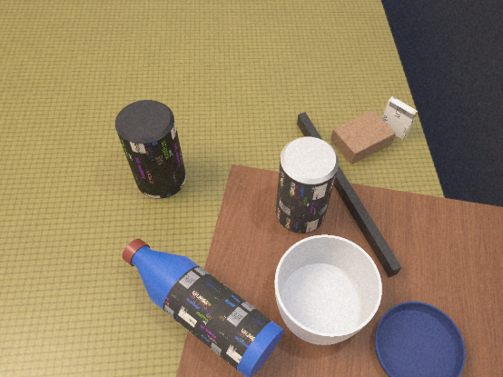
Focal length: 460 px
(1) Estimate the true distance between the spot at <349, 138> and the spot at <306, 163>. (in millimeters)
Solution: About 170 millimeters
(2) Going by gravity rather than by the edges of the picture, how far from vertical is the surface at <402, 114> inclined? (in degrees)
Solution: About 1°
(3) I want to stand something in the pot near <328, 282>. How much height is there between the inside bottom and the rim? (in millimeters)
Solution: About 57 millimeters
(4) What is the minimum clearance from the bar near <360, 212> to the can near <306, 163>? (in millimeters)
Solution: About 29 millimeters
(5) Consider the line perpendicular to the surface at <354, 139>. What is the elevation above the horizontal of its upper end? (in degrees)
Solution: About 90°
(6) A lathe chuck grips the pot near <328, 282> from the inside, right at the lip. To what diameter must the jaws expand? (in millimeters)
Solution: About 111 millimeters
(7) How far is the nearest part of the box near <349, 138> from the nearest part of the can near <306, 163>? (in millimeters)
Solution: About 80 millimeters
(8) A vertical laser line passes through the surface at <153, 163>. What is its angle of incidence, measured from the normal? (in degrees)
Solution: About 90°
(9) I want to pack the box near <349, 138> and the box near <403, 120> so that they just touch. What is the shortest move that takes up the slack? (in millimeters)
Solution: About 8 millimeters
